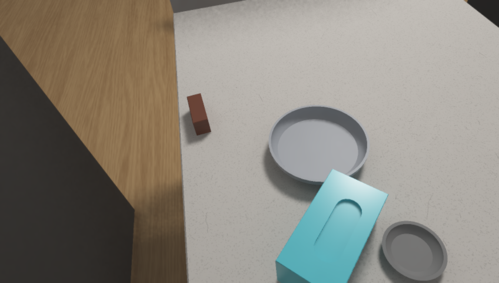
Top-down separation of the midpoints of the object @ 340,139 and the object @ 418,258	15 cm
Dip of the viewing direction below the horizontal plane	50°
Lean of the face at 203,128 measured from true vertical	0°
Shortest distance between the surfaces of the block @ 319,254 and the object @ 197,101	17 cm
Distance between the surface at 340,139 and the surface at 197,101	20 cm
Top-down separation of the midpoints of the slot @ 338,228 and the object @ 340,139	13 cm
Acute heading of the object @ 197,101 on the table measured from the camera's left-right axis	74°
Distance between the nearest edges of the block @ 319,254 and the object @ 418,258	1 cm
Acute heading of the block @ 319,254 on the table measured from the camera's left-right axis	56°
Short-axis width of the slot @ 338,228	2 cm
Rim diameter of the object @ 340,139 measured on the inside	11 cm
